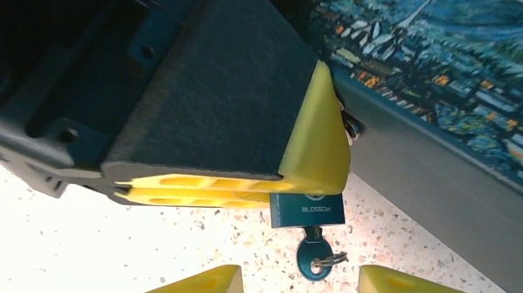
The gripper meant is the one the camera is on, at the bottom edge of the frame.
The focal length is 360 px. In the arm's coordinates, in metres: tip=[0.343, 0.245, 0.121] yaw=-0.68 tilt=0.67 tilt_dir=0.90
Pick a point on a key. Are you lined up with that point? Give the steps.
Key: pixel (312, 257)
Spot straight below the gripper: (300, 272)
Offset right in the image ≈ 0.004 m
Offset up in the image ≈ 0.005 m
Image right, in the arm's axes = (cos(yaw), sin(yaw)) = (cos(-0.68), sin(-0.68)) = (0.778, -0.629)
Image up, in the arm's axes = (-sin(yaw), cos(yaw)) = (0.629, 0.778)
Move = offset right × image right + offset up × image up = 0.004 × (0.778, -0.629) + 0.005 × (0.629, 0.778) = (0.006, 0.001) m
New position = tip + move = (0.343, 0.245) + (0.006, 0.001) = (0.349, 0.246) m
Distance to move = √(0.006² + 0.001²) = 0.006 m
Lined up (within 0.02 m)? 0.006 < 0.02, so yes
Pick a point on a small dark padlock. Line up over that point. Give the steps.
Small dark padlock: pixel (308, 211)
Spot straight below the gripper: (300, 272)
Offset right in the image ≈ 0.003 m
Offset up in the image ≈ 0.019 m
Image right, in the arm's axes = (cos(yaw), sin(yaw)) = (cos(-0.68), sin(-0.68)) = (0.778, -0.629)
Image up, in the arm's axes = (-sin(yaw), cos(yaw)) = (0.629, 0.778)
Move = offset right × image right + offset up × image up = 0.003 × (0.778, -0.629) + 0.019 × (0.629, 0.778) = (0.014, 0.013) m
New position = tip + move = (0.343, 0.245) + (0.014, 0.013) = (0.357, 0.258) m
Distance to move = √(0.014² + 0.013²) = 0.019 m
Lined up before moving (within 0.02 m)? 0.019 < 0.02, so yes
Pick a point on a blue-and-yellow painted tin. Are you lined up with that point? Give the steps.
Blue-and-yellow painted tin: pixel (477, 63)
Spot straight below the gripper: (300, 272)
Offset right in the image ≈ 0.047 m
Offset up in the image ≈ 0.055 m
Image right, in the arm's axes = (cos(yaw), sin(yaw)) = (cos(-0.68), sin(-0.68)) = (0.778, -0.629)
Image up, in the arm's axes = (-sin(yaw), cos(yaw)) = (0.629, 0.778)
Move = offset right × image right + offset up × image up = 0.047 × (0.778, -0.629) + 0.055 × (0.629, 0.778) = (0.071, 0.013) m
New position = tip + move = (0.343, 0.245) + (0.071, 0.013) = (0.414, 0.258) m
Distance to move = √(0.071² + 0.013²) = 0.072 m
Lined up (within 0.02 m)? 0.072 ≥ 0.02, so no
